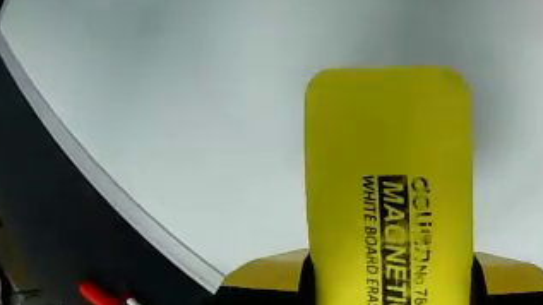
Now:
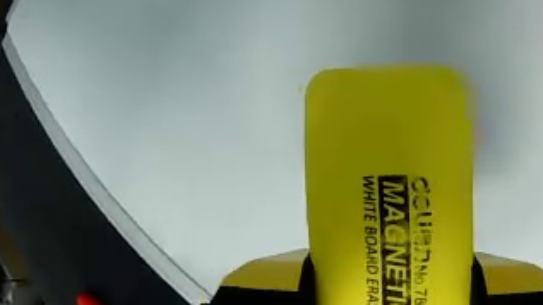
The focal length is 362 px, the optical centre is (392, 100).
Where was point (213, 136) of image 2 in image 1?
[210, 120]
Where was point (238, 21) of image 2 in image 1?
[230, 6]
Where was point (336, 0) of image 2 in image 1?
out of view
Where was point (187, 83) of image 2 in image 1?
[182, 70]
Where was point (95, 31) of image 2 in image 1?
[88, 29]
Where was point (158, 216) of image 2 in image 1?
[160, 204]
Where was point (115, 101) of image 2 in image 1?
[112, 95]
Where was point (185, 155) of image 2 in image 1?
[184, 140]
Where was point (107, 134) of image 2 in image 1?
[106, 128]
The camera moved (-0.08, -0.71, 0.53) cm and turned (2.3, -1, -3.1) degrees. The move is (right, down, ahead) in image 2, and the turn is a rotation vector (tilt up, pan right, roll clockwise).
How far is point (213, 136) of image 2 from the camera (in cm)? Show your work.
Same point in image 1: (210, 120)
Lens distortion: too large to triangulate
Depth ≈ 19.1 cm
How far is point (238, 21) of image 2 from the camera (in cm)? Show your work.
Same point in image 1: (230, 6)
Lens distortion: too large to triangulate
Depth ≈ 19.9 cm
